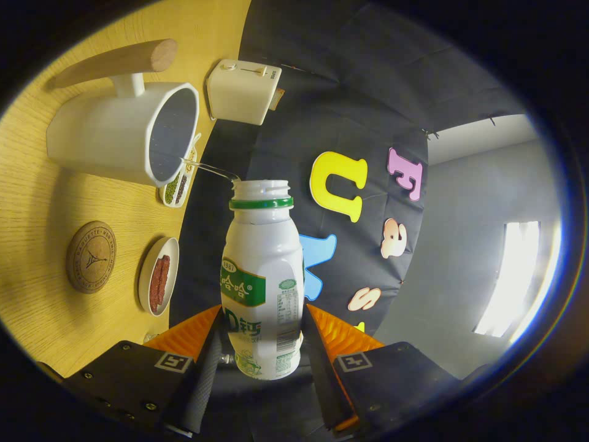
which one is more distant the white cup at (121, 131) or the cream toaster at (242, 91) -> The cream toaster.
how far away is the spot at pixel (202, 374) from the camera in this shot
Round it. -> About 6 cm.
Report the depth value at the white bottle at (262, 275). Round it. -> About 10 cm.
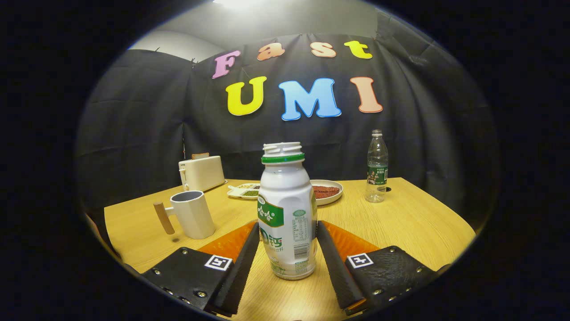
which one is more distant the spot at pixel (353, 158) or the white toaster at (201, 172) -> The spot at pixel (353, 158).
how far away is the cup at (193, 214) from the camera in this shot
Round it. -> About 22 cm.
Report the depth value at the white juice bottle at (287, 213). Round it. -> About 11 cm.
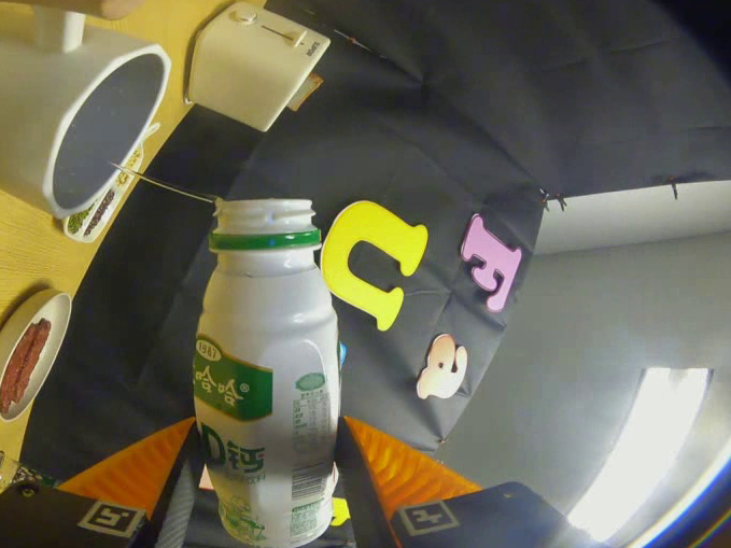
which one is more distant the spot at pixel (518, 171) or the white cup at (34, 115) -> The spot at pixel (518, 171).
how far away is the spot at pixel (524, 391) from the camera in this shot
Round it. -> About 182 cm.
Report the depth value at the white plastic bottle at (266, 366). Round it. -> About 10 cm.
